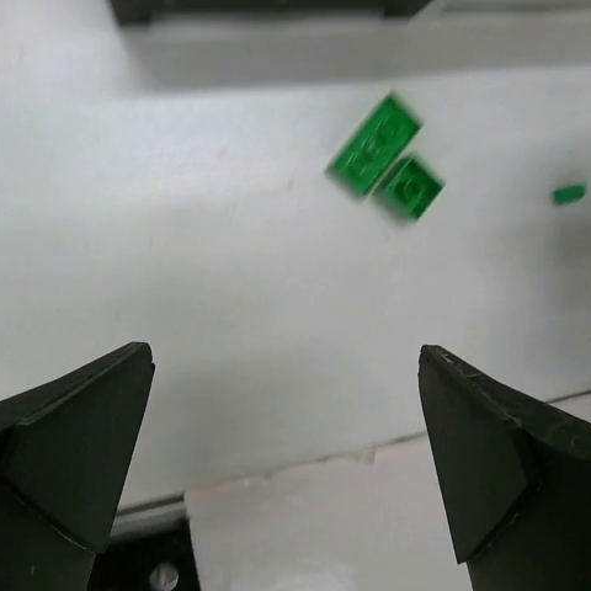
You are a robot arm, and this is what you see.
Query: In a 180-degree rotated copy of this photo, is the gripper to the left of the square green brick at (411, 187)?
Result: no
Query: The square green brick at (411, 187) would fall on which page of a book spread, right or left, if the image is printed as-is?
Result: right
